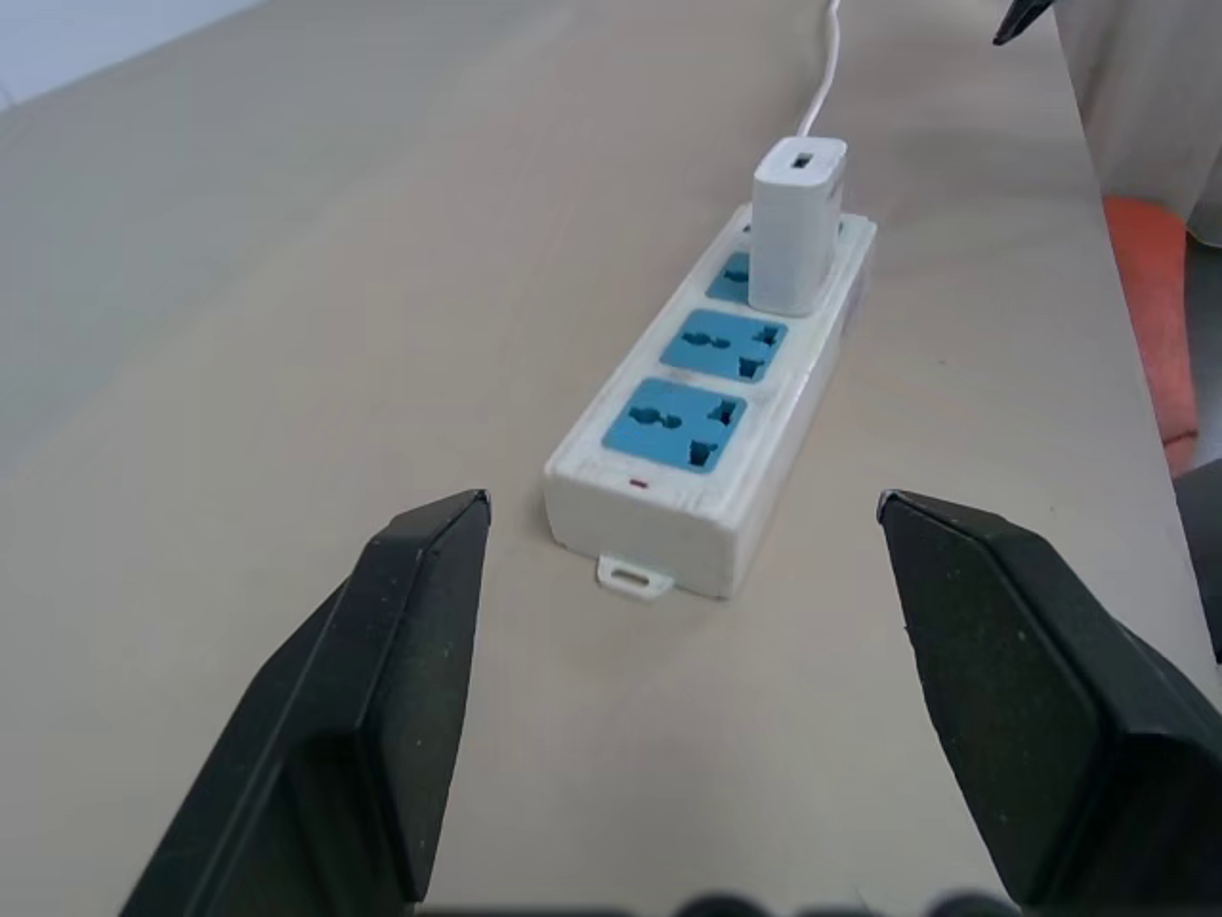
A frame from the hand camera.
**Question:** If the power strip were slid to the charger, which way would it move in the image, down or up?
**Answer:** up

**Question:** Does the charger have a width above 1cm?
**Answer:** yes

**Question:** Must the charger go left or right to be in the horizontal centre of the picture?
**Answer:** left

